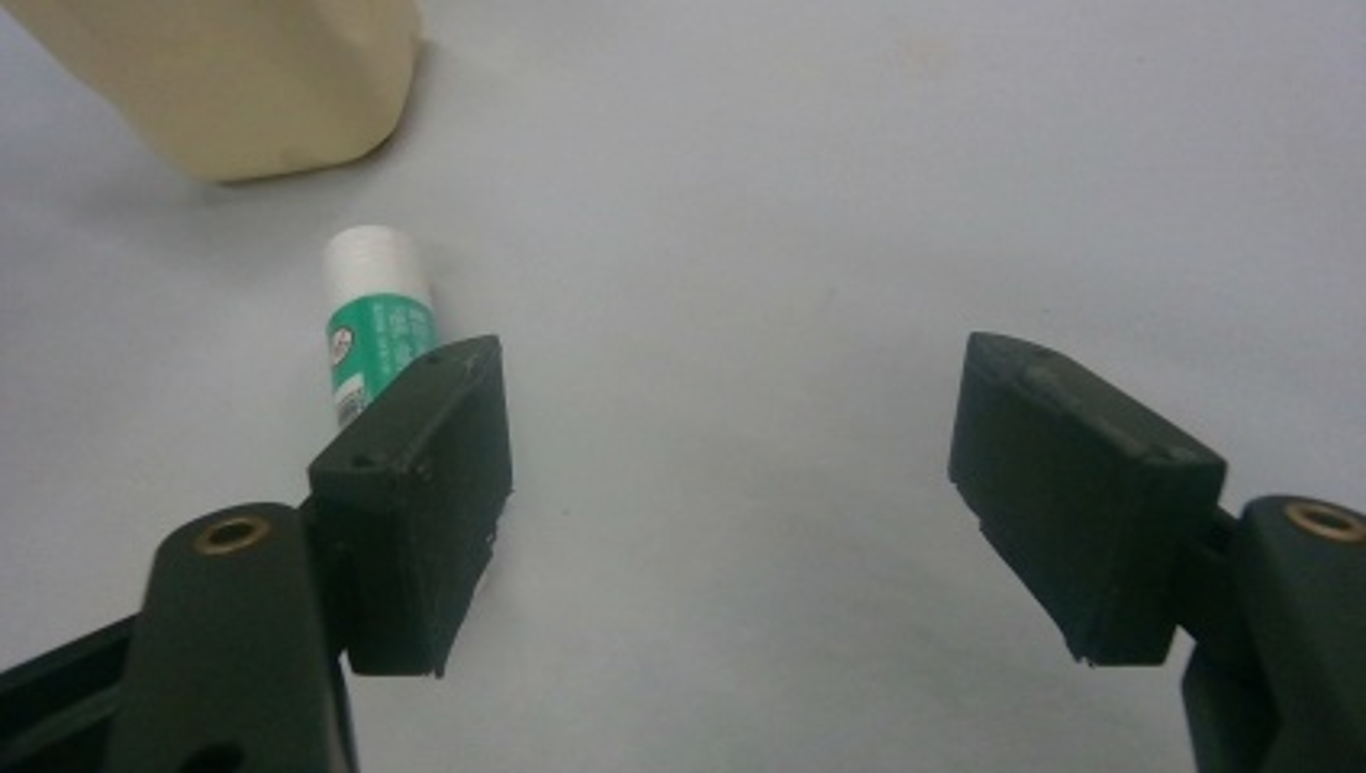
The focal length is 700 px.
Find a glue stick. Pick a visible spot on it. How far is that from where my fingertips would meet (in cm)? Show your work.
Where the fingertips would meet: at (736, 440), depth ≈ 11.2 cm
Glue stick: at (381, 326), depth ≈ 15.8 cm
Ahead = object depth - fingertip depth = 15.8 - 11.2 = 4.6 cm
Right of the fingertips ≈ -7.7 cm
Down from the fingertips ≈ -2.2 cm
Total distance = sqrt(ahead^2 + right^2 + down^2) = sqrt(4.6^2 + (-7.7)^2 + (-2.2)^2) = 9.2 cm
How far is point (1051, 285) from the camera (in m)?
0.17
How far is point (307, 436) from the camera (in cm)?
17.6
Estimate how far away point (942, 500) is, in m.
0.14
